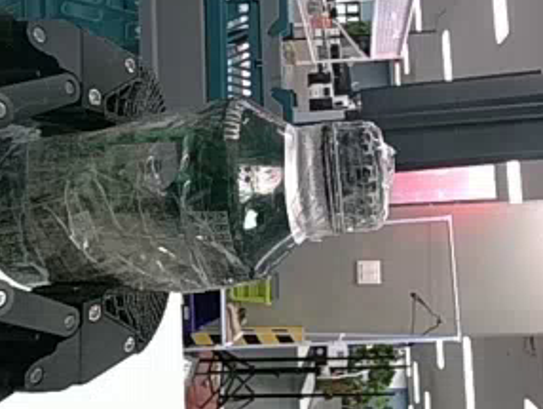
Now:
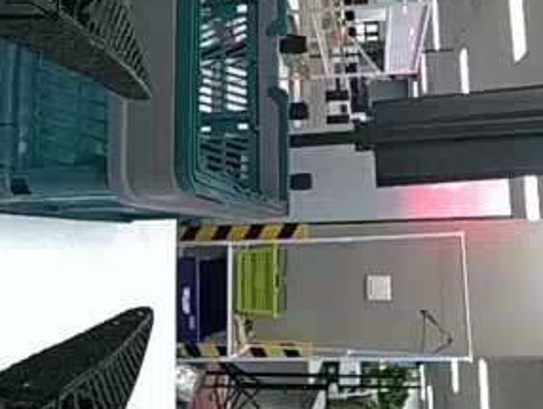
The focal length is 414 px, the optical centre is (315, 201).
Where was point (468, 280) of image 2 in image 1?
[455, 263]
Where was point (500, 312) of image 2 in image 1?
[486, 293]
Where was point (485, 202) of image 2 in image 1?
[468, 186]
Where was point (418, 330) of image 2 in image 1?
[408, 312]
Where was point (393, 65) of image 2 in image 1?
[379, 51]
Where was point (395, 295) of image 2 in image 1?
[385, 279]
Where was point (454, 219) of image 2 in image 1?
[439, 204]
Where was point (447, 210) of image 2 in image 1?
[432, 194]
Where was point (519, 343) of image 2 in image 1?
[504, 321]
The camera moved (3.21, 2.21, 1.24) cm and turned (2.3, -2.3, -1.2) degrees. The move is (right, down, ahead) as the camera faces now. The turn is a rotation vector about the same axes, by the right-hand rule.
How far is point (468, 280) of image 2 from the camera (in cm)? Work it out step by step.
In image 1: (455, 263)
Lens distortion: small
Without the rotation = (455, 263) rotated by (-2.3, 2.3, 1.2) degrees = (473, 284)
Shift in x = 473 - 468 = 5 px, too small to triangulate
Estimated depth ≈ 211.9 cm
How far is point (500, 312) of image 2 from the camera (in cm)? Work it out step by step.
In image 1: (486, 293)
Lens distortion: small
Without the rotation = (486, 293) rotated by (-2.3, 2.3, 1.2) degrees = (505, 316)
Shift in x = 505 - 500 = 5 px, too small to triangulate
Estimated depth ≈ 207.5 cm
